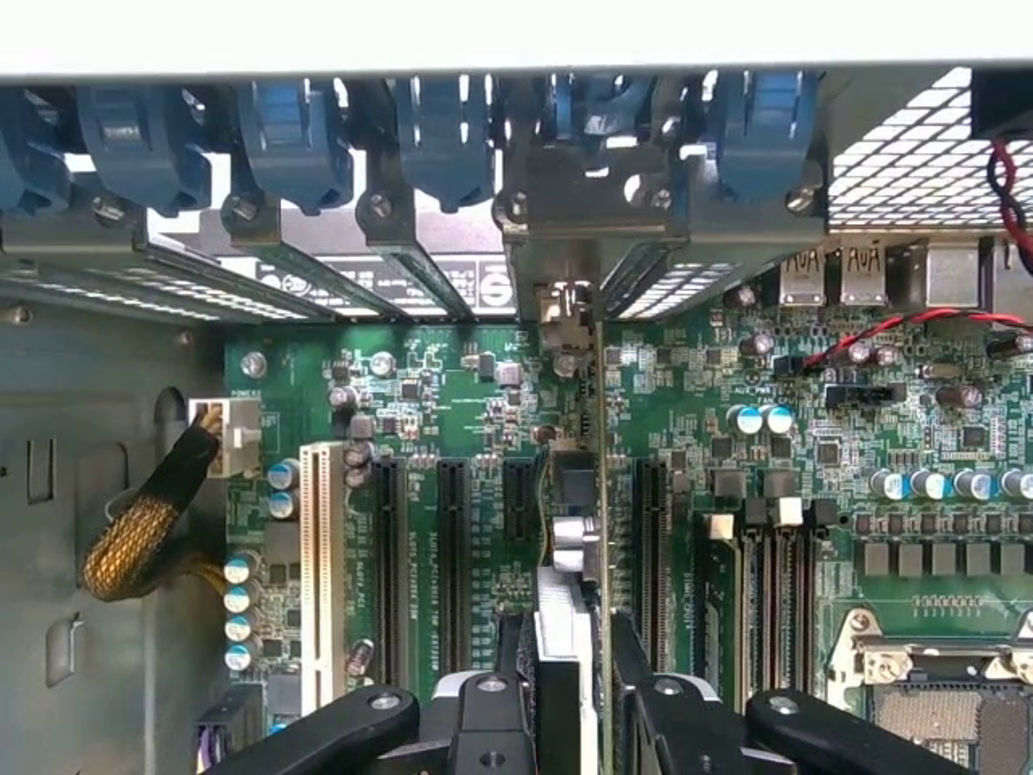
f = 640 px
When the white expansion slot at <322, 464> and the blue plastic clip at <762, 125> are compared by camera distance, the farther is the white expansion slot.
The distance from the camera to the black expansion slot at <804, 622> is 0.200m.
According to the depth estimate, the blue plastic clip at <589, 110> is 0.083m from the camera.
